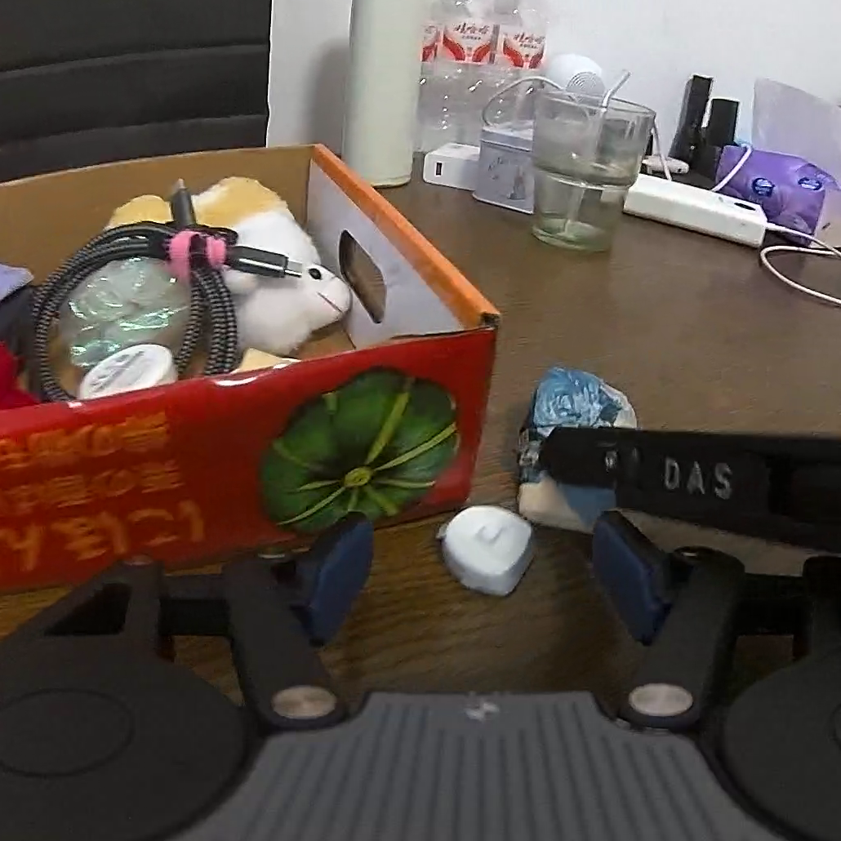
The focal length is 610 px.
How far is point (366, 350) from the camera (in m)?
0.145
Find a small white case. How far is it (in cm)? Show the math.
Position in the image: (488, 547)
Edge pixels: (439, 533), (529, 563)
Span in the image = sqrt((529 - 439)^2 + (563 - 533)^2) = 95 px
Actual span: about 2.9 cm
Distance = focal length * actual span / span in the image = 610 * 2.9 / 95 = 18.6 cm
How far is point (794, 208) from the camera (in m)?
0.531
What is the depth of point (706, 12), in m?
0.687
